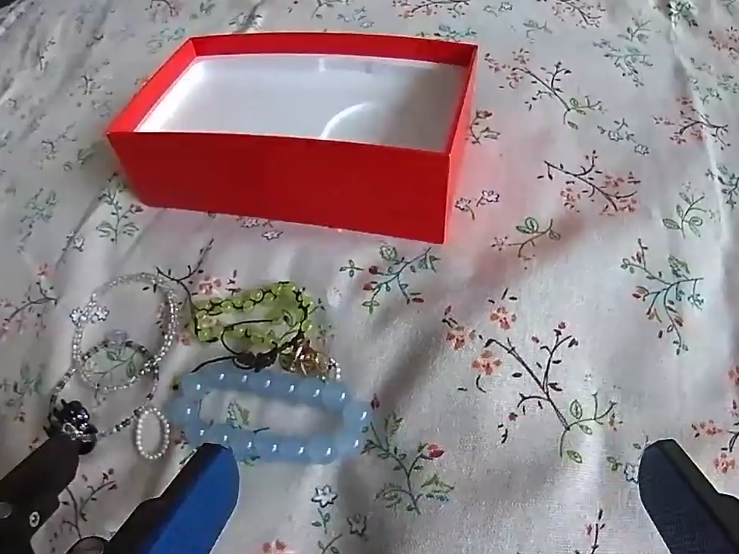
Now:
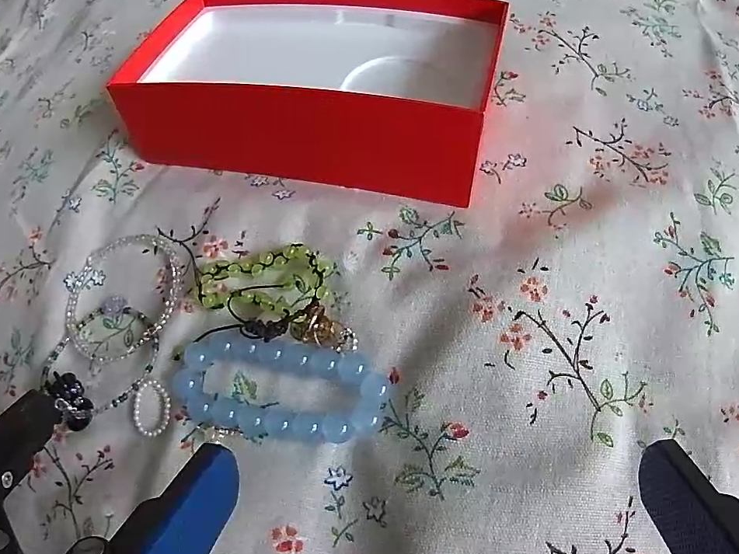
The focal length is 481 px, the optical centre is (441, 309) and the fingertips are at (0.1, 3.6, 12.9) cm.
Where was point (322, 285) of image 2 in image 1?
[307, 319]
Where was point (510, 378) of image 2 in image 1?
[482, 401]
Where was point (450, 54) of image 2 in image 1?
[425, 98]
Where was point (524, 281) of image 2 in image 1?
[493, 311]
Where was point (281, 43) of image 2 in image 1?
[269, 93]
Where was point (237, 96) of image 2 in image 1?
[227, 144]
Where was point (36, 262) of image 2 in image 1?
[43, 297]
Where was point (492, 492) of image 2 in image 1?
[465, 506]
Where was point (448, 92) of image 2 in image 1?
[422, 136]
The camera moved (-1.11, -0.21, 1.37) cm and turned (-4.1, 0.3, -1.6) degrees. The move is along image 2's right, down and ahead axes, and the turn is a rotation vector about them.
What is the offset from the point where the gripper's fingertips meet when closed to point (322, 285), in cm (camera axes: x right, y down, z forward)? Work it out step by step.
Match in image 1: (307, 319)
Lens distortion: too large to triangulate
Depth ≈ 18.9 cm
Right of the camera = (x - centre x) · depth / focal length = (322 - 441) · 18.9 / 481 = -4.7 cm
Down from the camera = (y - centre y) · depth / focal length = (285 - 309) · 18.9 / 481 = -0.9 cm
From the fingertips = (right, down, depth) - fingertips = (-4.7, -0.9, 18.9) - (0.1, 3.6, 12.9) = (-4.8, -4.5, 6.0) cm
Would the fingertips close on that exact spot? no
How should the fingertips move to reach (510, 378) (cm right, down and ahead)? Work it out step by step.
Match in image 1: (482, 401)
Lens distortion: small
Corrected for the turn = (482, 401) rotated by (4.1, -0.3, 1.6) degrees = (477, 367)
Disparity in x = 477 - 510 = -33 px
Pixels from centre = 477 - 441 = 36 px
Depth = (focal length · move right - pixels from centre · move ahead) / disparity = (481 · (-1.11) - 36 · 1.37) / (-33) = (-533.91 - 49.32) / (-33) = -583.23 / (-33) = 17.7 cm
Right of the camera = (x - centre x) · depth / focal length = (510 - 441) · 17.7 / 481 = 2.5 cm
Down from the camera = (y - centre y) · depth / focal length = (378 - 309) · 17.7 / 481 = 2.5 cm
From the fingertips = (right, down, depth) - fingertips = (2.5, 2.5, 17.7) - (0.1, 3.6, 12.9) = (2.4, -1.1, 4.8) cm
Would the fingertips close on that exact spot? no
